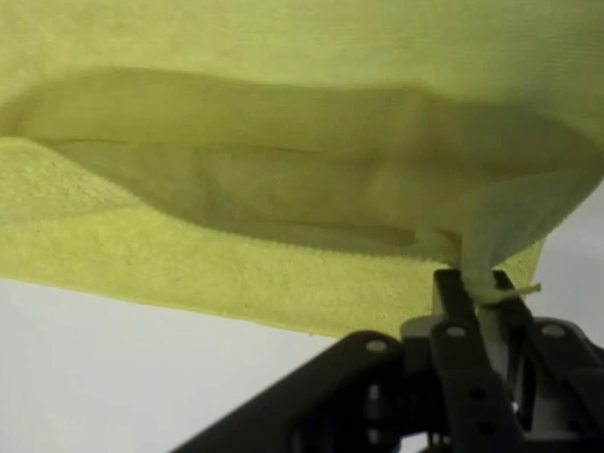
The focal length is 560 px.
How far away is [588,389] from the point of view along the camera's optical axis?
0.093m

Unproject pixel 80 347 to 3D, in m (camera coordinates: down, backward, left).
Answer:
(0.070, -0.343, 0.127)

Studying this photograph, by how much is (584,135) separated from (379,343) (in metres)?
0.147

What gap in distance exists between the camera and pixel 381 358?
115 millimetres

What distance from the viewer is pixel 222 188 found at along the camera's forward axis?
25.0 cm

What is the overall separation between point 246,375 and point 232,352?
0.016m

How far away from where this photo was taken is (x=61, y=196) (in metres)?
0.275

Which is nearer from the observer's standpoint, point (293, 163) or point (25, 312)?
point (293, 163)

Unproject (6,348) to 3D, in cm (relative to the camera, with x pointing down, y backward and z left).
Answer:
(7.3, -36.0, 17.5)

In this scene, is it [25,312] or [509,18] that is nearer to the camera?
[509,18]

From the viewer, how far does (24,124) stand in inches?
10.81

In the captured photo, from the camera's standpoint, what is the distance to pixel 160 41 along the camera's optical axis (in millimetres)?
243

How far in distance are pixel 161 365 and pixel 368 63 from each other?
0.210m

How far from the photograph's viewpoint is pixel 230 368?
0.319 m

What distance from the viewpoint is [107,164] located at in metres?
0.259

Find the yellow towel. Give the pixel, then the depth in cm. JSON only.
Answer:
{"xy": [305, 21], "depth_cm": 22.1}

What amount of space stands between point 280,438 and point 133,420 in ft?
0.965

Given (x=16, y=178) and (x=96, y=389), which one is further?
(x=96, y=389)
